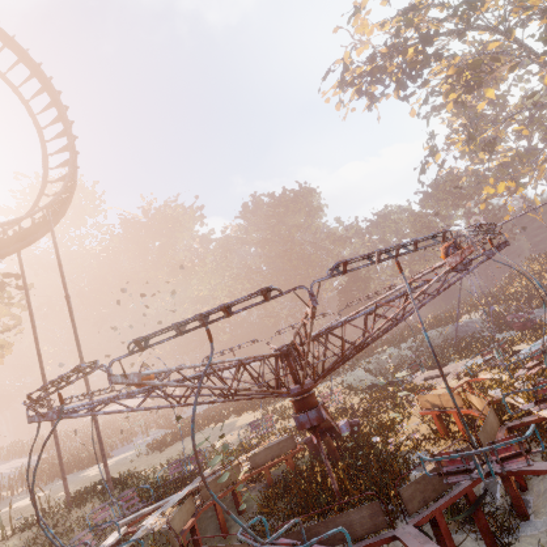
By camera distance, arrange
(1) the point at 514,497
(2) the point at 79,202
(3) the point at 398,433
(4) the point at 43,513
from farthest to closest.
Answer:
(2) the point at 79,202 → (4) the point at 43,513 → (3) the point at 398,433 → (1) the point at 514,497

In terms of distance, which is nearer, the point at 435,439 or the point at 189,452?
the point at 435,439

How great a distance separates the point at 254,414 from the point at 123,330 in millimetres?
39314

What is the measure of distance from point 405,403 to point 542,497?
770cm

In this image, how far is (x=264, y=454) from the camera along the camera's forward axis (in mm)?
12134

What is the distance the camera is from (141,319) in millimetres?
60387

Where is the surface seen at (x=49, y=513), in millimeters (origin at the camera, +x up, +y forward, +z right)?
(-8694, 16344, -8250)

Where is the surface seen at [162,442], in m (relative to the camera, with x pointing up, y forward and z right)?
(-9.96, 26.23, -6.63)

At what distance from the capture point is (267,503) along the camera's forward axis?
35.2 feet

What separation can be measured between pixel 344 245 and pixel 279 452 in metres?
54.6

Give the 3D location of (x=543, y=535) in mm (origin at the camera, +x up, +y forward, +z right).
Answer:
(-3722, 6428, 3891)

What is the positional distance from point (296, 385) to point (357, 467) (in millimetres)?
2720

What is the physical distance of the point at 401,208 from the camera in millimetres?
74605

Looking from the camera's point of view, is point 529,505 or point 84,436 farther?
point 84,436

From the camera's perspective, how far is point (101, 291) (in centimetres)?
6083

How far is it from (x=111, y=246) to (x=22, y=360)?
73.7ft

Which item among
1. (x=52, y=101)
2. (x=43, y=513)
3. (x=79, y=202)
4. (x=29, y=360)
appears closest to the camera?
(x=43, y=513)

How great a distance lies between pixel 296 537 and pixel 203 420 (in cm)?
2724

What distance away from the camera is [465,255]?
583 cm

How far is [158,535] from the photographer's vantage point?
12.1 metres

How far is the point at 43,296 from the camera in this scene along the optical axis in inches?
2294

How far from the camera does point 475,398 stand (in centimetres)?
918
